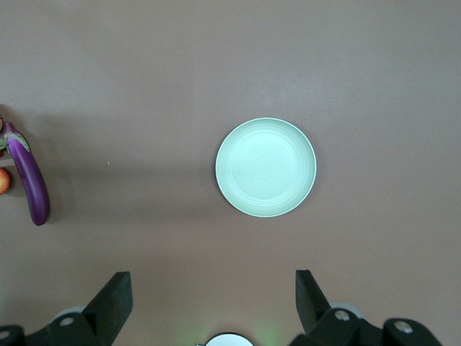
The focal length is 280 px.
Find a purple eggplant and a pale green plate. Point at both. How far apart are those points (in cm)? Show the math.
Purple eggplant: at (29, 184), depth ~ 63.2 cm
Pale green plate: at (266, 166), depth ~ 63.4 cm
Offset in the image plane ~ 54.3 cm
Depth offset = 63.4 - 63.2 = 0.2 cm
Distance = sqrt(offset in the image plane**2 + depth offset**2) = sqrt(54.3**2 + 0.2**2) = 54.3 cm
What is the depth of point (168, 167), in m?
0.654
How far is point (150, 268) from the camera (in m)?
0.700
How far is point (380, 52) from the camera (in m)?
0.588
